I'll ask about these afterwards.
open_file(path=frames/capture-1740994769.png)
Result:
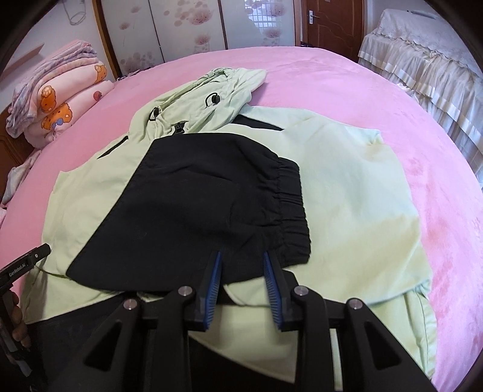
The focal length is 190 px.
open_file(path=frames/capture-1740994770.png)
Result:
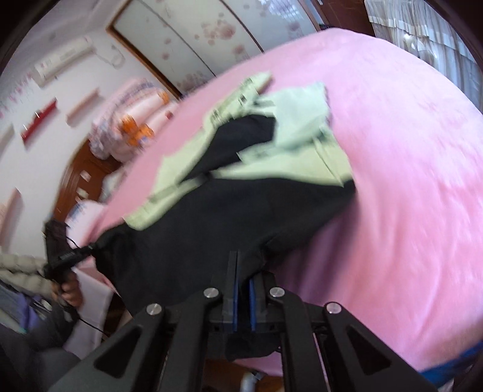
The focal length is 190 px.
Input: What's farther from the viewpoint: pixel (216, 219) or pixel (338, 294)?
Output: pixel (216, 219)
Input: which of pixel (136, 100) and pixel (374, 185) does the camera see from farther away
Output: pixel (136, 100)
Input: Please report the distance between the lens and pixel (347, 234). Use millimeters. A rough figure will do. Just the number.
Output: 171
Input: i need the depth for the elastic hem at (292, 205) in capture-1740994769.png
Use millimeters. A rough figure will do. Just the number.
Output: 157
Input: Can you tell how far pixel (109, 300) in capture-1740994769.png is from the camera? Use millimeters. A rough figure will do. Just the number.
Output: 119
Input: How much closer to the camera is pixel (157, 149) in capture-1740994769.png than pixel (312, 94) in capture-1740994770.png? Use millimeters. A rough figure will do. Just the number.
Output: 114
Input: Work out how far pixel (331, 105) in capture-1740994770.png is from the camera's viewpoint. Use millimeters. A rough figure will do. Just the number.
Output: 286
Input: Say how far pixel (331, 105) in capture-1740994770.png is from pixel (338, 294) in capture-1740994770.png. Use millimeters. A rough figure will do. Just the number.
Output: 325
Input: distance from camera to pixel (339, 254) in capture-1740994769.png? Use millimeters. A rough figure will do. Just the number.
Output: 125
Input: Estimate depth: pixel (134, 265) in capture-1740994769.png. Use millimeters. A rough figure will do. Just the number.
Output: 133
